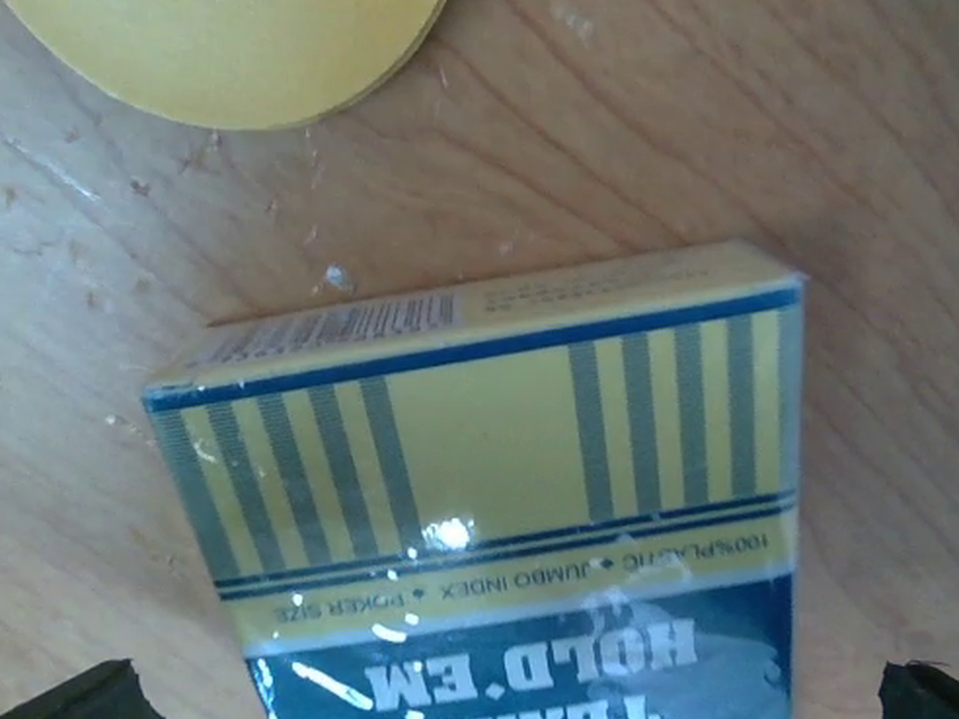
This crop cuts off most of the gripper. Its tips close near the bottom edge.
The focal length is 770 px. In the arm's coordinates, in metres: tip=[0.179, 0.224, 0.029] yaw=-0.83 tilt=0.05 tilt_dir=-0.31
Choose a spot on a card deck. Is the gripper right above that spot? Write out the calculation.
Card deck: at (496, 550)
Going straight down, the gripper lands at: (514, 701)
Gap right in the image: about -0.002 m
Gap up in the image: about 0.023 m
Image right, in the arm's axes = (cos(yaw), sin(yaw)) = (cos(-0.83), sin(-0.83)) = (0.675, -0.738)
Image up, in the arm's axes = (-sin(yaw), cos(yaw)) = (0.738, 0.675)
Move = gap right * image right + gap up * image up = -0.002 * (0.675, -0.738) + 0.023 * (0.738, 0.675) = (0.016, 0.017) m
New position = tip + move = (0.179, 0.224) + (0.016, 0.017) = (0.195, 0.241) m
Distance to move = sqrt(0.016^2 + 0.017^2) = 0.023 m
Lined up (within 0.02 m)? 0.023 >= 0.02, so no
